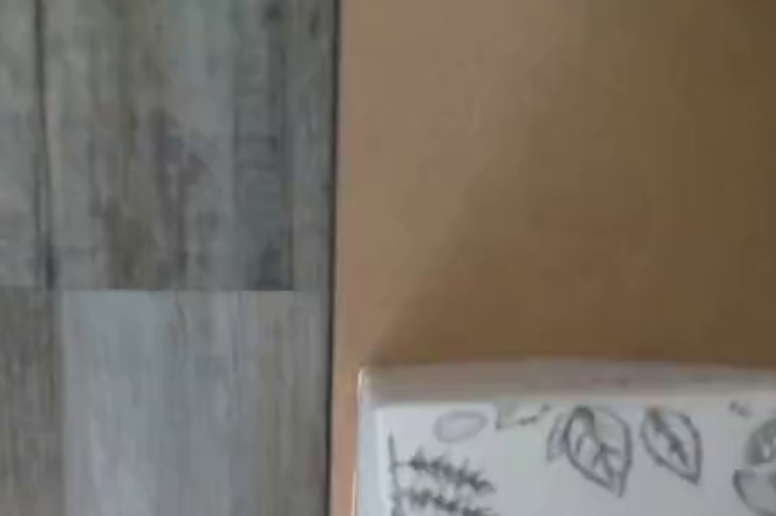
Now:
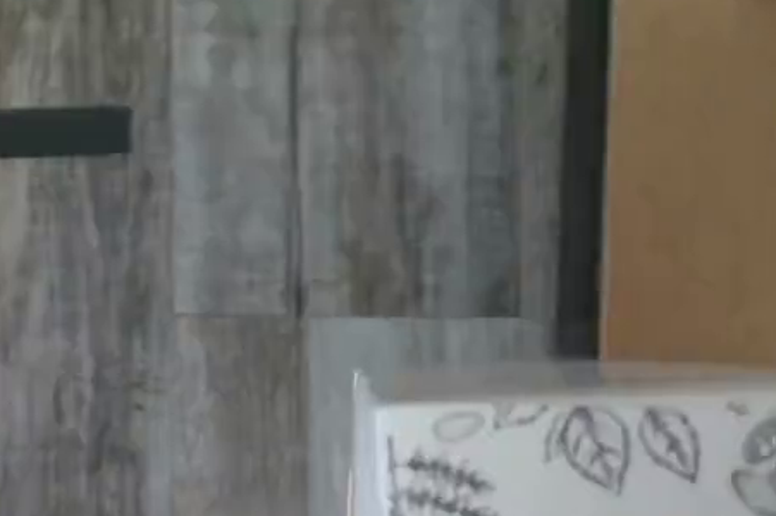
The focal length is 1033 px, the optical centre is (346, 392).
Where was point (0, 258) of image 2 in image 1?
out of view
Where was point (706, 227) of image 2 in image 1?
[443, 187]
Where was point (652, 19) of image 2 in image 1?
out of view
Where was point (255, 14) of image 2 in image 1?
out of view
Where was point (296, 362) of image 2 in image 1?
[48, 339]
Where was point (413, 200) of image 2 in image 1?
[175, 160]
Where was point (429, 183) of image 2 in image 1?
[192, 141]
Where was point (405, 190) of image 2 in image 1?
[165, 148]
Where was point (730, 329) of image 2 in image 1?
[470, 300]
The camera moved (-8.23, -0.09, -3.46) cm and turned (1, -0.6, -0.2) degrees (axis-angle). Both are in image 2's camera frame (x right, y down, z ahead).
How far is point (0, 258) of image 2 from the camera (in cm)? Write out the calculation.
In image 1: out of view, so can't triangulate
Depth ≈ 40.6 cm
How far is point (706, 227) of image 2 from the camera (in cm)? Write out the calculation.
In image 1: (443, 187)
Lens distortion: small
Without the rotation = (443, 187) rotated by (-1, 0.6, 0.2) degrees = (454, 206)
Disparity in x = 454 − 706 = -252 px
Pixels from centre = 454 − 346 = 108 px
Depth = (focal length × move right − pixels from centre × move ahead) ÷ disparity = (1033 × (-8.23) − 108 × (-3.46)) ÷ (-252) = (-8501.59 − (-373.68)) ÷ (-252) = -8127.91 ÷ (-252) = 32.3 cm
